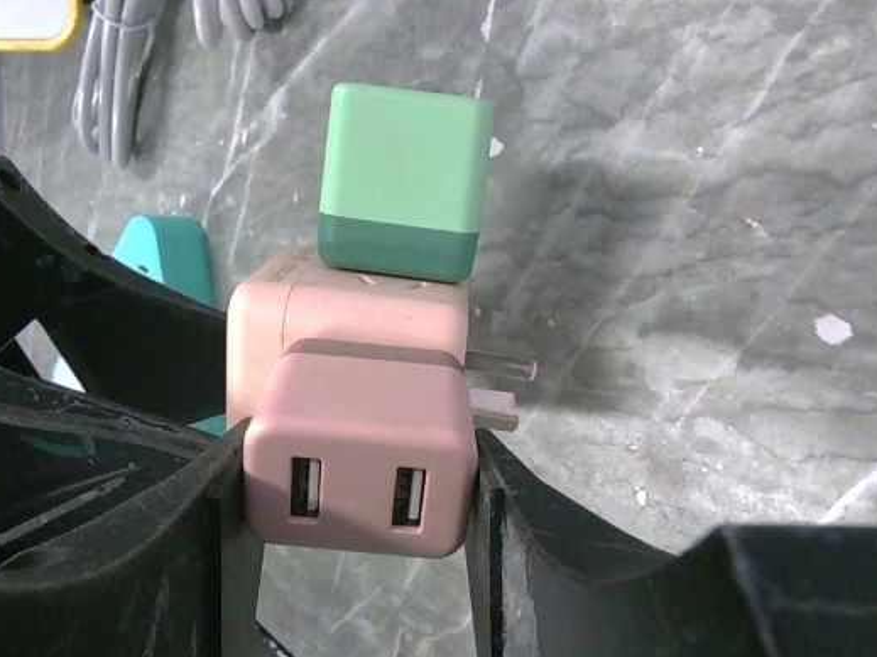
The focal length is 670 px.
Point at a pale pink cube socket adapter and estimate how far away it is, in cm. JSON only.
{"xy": [360, 434], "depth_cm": 11.4}
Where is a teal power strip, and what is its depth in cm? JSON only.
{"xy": [166, 249], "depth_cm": 32.6}
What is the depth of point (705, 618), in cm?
4.0
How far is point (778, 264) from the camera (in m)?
0.16
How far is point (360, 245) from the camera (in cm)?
17.2
